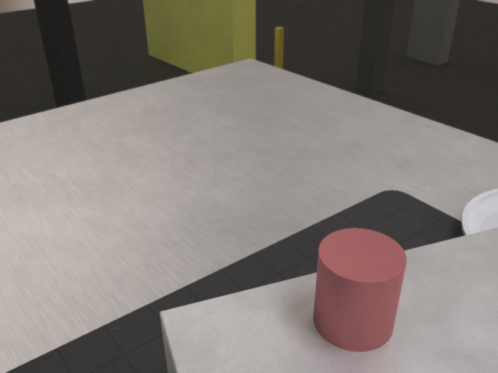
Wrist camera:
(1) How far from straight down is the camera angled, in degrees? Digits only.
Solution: 59
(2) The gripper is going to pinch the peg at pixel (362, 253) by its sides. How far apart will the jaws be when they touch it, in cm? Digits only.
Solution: 3.0
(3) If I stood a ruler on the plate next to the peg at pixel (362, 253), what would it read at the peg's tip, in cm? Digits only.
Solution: 3.2
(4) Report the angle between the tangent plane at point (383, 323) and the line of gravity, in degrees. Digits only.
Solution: 0
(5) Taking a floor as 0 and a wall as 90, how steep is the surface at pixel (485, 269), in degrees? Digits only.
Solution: 0
